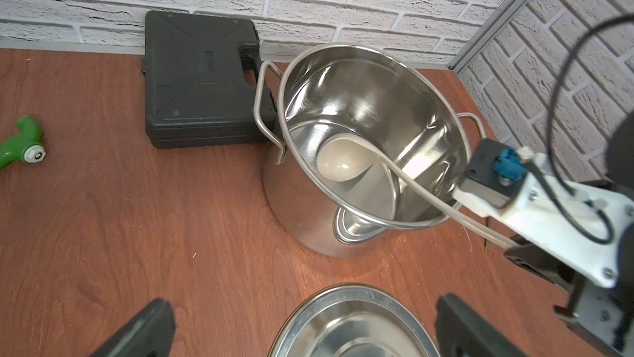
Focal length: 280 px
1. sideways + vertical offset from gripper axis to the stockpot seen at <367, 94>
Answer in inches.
right 3.9 inches, then down 1.8 inches
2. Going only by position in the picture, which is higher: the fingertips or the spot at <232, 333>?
the fingertips
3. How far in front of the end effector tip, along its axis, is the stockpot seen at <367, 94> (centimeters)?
38.3 centimeters
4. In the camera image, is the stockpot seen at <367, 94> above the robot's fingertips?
yes
